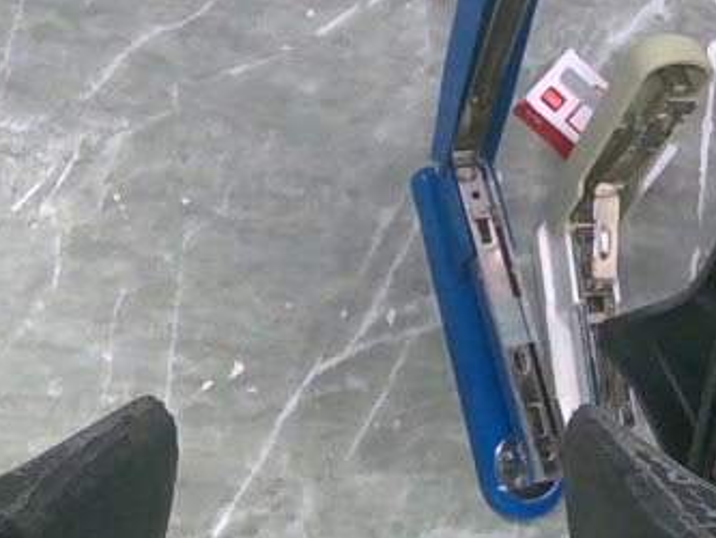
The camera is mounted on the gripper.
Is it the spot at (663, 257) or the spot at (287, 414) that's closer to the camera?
spot at (287, 414)
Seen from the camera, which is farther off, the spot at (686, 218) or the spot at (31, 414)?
spot at (686, 218)
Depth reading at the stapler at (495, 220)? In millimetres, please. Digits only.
379
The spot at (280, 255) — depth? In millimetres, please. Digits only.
384
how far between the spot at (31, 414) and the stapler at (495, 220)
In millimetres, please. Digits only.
194
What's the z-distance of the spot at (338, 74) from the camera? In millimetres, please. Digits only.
413
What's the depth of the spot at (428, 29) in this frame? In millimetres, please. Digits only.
429
